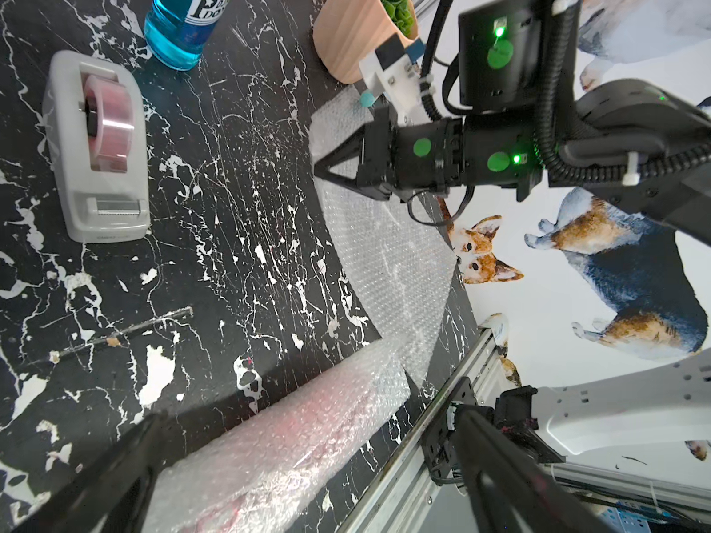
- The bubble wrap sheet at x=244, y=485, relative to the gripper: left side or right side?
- left
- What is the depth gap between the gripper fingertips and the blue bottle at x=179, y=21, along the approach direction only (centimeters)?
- 25.8cm
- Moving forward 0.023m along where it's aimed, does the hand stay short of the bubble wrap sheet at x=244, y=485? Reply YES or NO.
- YES
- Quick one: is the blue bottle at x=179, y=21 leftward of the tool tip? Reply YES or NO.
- YES
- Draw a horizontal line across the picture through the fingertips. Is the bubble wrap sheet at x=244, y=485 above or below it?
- below
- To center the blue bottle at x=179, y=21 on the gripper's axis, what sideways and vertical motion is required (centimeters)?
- 11.6cm left; 14.5cm up
